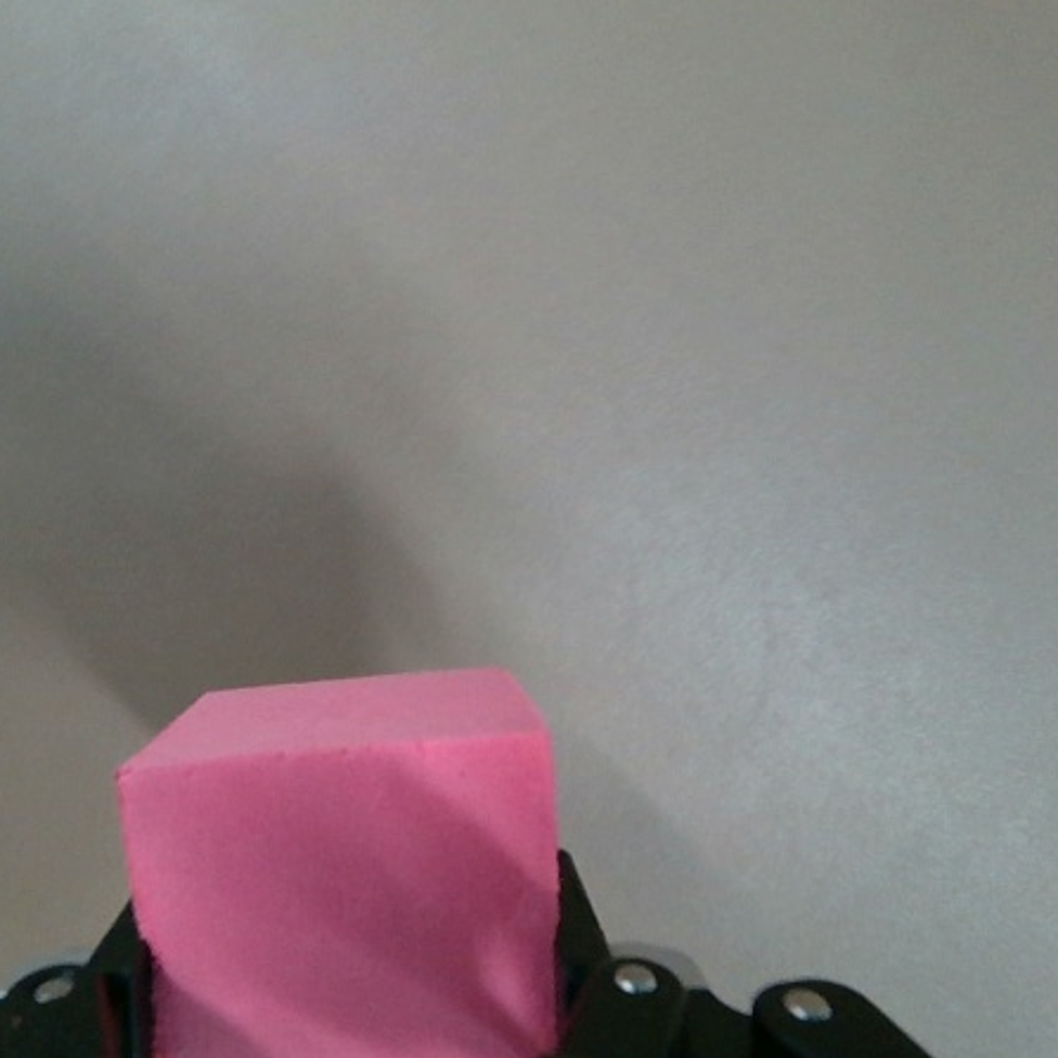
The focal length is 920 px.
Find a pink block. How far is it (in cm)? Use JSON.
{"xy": [344, 839], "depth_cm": 12.1}
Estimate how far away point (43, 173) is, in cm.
24.3
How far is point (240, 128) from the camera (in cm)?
23.9
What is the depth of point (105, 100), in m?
0.240
